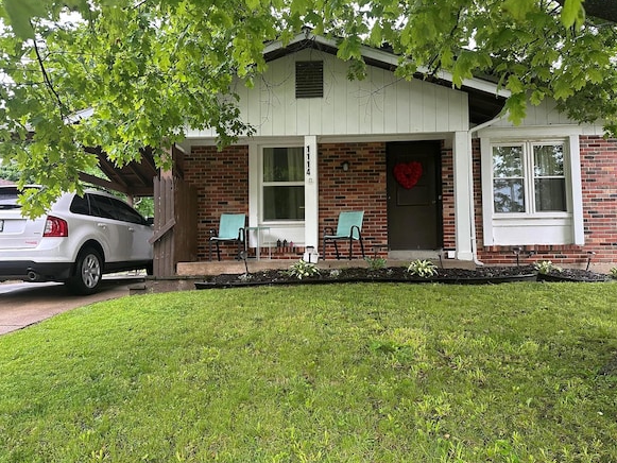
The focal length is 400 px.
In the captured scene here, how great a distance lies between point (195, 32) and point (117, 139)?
135cm

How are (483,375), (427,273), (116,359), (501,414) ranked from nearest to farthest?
(501,414) → (483,375) → (116,359) → (427,273)

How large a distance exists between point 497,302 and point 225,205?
5.39 metres

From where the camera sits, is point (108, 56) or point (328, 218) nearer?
point (108, 56)

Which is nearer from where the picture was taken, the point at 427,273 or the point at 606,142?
the point at 427,273

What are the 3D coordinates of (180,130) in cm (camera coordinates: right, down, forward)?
(-147, -116, 457)

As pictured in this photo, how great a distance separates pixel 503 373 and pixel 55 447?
8.84ft

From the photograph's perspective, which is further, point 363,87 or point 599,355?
point 363,87

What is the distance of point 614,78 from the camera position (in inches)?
203

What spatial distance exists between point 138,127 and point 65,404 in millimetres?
2242

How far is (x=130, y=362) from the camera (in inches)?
124

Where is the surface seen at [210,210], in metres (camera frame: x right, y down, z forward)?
(-1.98, -0.42, 8.11)

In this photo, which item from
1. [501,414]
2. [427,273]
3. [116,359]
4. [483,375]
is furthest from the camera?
[427,273]

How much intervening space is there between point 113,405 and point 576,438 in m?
2.57

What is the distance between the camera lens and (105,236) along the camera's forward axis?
6620mm

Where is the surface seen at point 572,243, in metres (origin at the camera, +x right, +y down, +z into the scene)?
(4.80, 0.22, 7.34)

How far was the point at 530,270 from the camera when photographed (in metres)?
6.25

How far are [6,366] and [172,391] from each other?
1.57 m

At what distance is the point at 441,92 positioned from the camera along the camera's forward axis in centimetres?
666

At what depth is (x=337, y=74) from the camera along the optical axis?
6879 mm

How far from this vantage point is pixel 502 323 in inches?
147

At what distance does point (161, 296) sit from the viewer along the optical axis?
17.8ft

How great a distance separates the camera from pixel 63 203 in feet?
19.0
